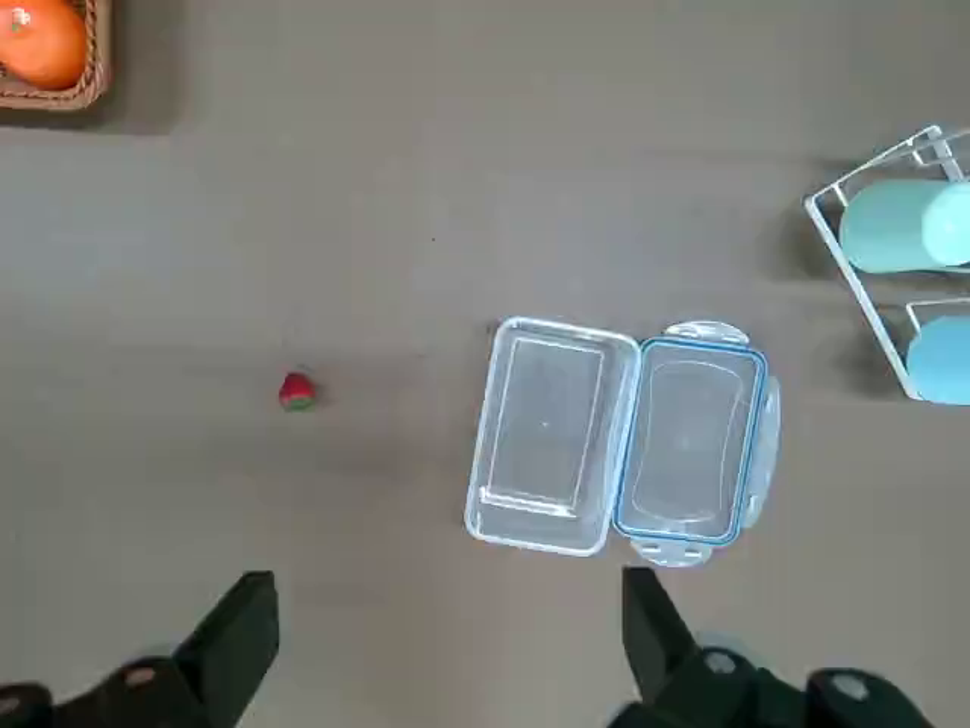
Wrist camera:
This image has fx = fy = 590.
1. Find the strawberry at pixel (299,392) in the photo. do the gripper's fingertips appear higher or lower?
lower
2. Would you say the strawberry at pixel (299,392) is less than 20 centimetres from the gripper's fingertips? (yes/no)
no
